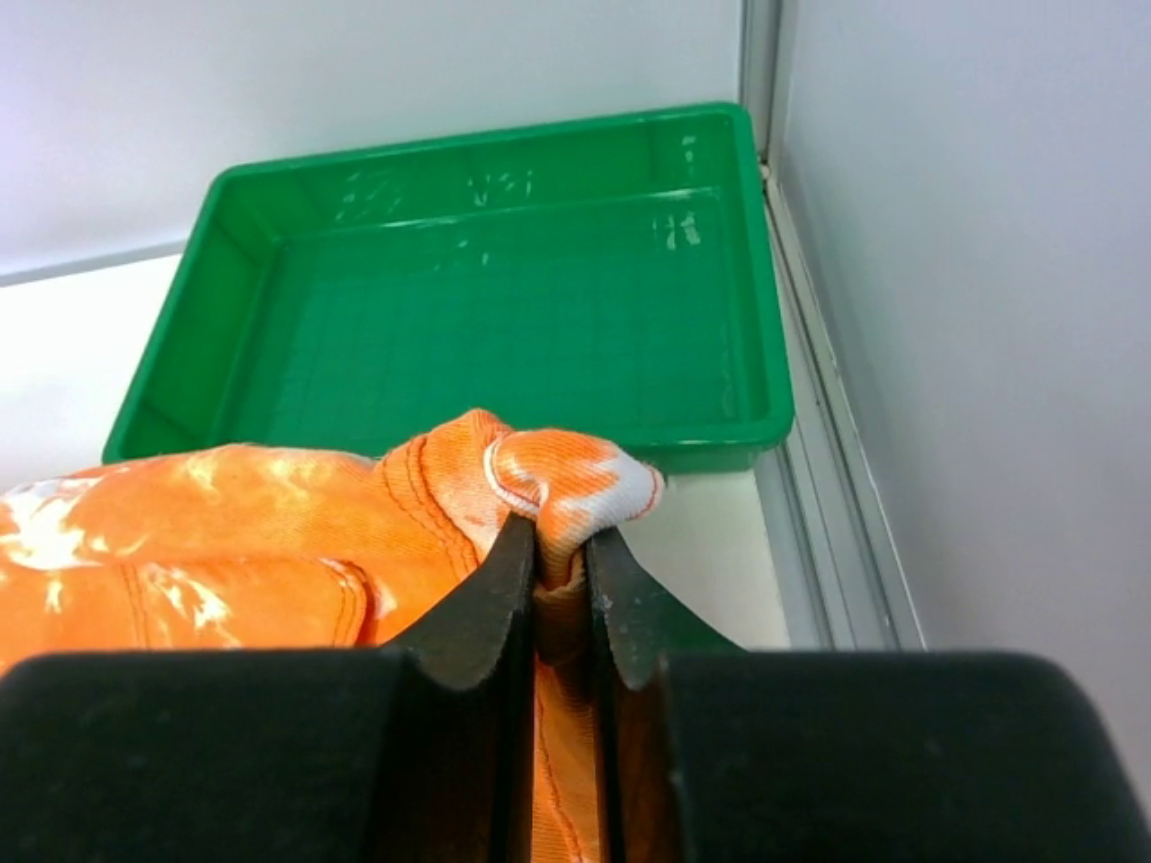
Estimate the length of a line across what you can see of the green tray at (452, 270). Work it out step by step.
Actual size ~ 36.7 cm
Edges: (143, 360), (775, 280)
Size in pixels = sqrt((775 - 143)**2 + (360 - 280)**2) = 637 px
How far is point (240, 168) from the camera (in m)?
0.495
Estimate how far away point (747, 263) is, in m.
0.385
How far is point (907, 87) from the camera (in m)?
0.300
